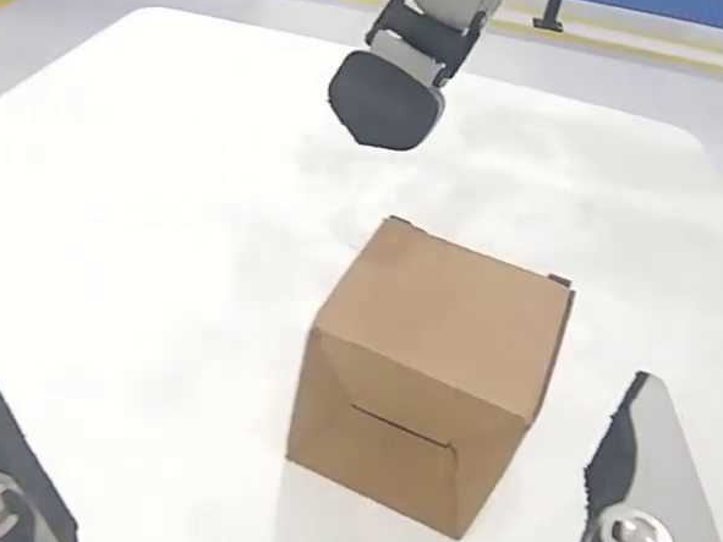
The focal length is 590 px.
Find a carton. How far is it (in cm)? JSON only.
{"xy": [434, 372], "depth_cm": 19.3}
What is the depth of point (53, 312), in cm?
29.8
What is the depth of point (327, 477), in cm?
25.1
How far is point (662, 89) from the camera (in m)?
2.348
